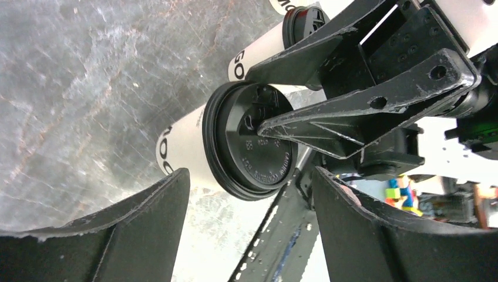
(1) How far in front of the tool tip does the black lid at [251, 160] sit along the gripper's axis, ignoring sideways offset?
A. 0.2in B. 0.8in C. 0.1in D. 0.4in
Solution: B
